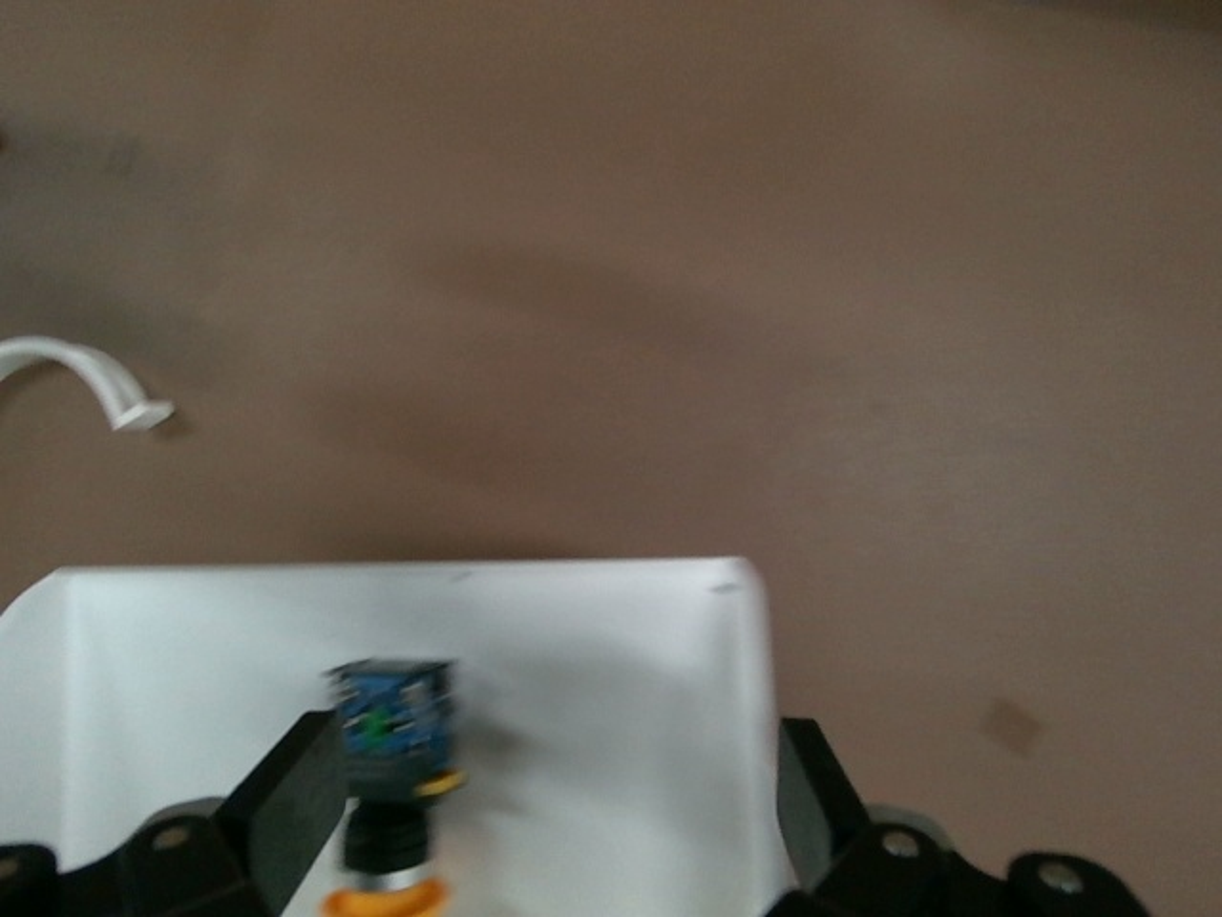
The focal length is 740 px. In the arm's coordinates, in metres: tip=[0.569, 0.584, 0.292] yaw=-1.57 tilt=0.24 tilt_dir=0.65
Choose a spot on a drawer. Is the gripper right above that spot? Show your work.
Drawer: pixel (631, 652)
Where the gripper would land: (622, 653)
Offset right in the picture ≈ 0.003 m
Offset up in the picture ≈ 0.000 m
Picture right, in the arm's axes = (cos(yaw), sin(yaw)) = (cos(-1.57), sin(-1.57)) = (0.001, -1.000)
Picture up, in the arm's axes = (-sin(yaw), cos(yaw)) = (1.000, 0.001)
Move = offset right · picture right + offset up · picture up = 0.003 · (0.001, -1.000) + 0.000 · (1.000, 0.001) = (0.000, -0.003) m
New position = tip + move = (0.569, 0.584) + (0.000, -0.003) = (0.569, 0.581) m
Distance to move = √(0.000² + (-0.003)²) = 0.003 m
Lined up (within 0.02 m)? 0.003 < 0.02, so yes
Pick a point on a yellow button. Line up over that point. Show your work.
Yellow button: pixel (442, 784)
Where the gripper would land: (622, 653)
Offset right in the picture ≈ -0.056 m
Offset up in the picture ≈ -0.038 m
Picture right, in the arm's axes = (cos(yaw), sin(yaw)) = (cos(-1.57), sin(-1.57)) = (0.001, -1.000)
Picture up, in the arm's axes = (-sin(yaw), cos(yaw)) = (1.000, 0.001)
Move = offset right · picture right + offset up · picture up = -0.056 · (0.001, -1.000) + (-0.038) · (1.000, 0.001) = (-0.038, 0.056) m
New position = tip + move = (0.569, 0.584) + (-0.038, 0.056) = (0.531, 0.640) m
Distance to move = √((-0.038)² + 0.056²) = 0.068 m
Lined up already (within 0.02 m)? 0.068 ≥ 0.02, so no
